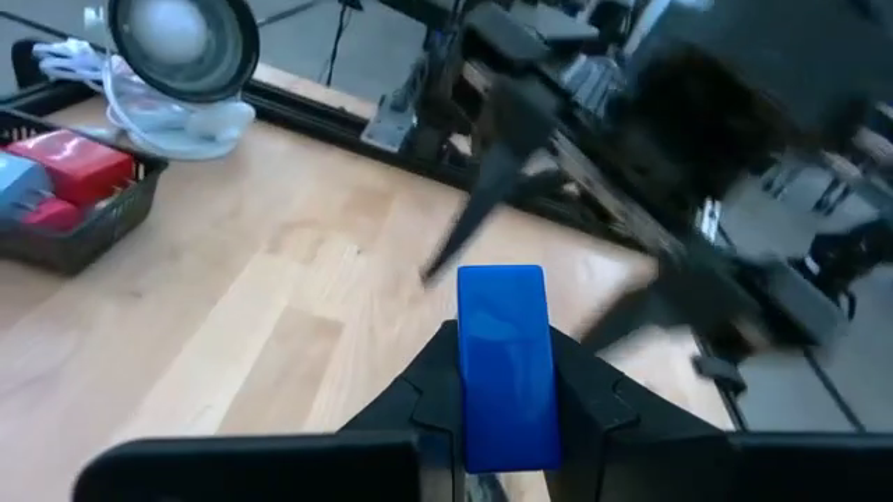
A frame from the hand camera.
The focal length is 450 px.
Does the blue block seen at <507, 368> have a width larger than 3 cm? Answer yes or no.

No.

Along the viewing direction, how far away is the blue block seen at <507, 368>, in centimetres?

The depth is 7.9 cm.

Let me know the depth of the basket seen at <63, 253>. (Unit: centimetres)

The basket seen at <63, 253> sits about 29.6 cm away.

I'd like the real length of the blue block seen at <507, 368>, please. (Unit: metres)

Maybe 0.036 m.

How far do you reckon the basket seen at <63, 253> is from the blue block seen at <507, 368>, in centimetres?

Straight line: 34.4 cm.

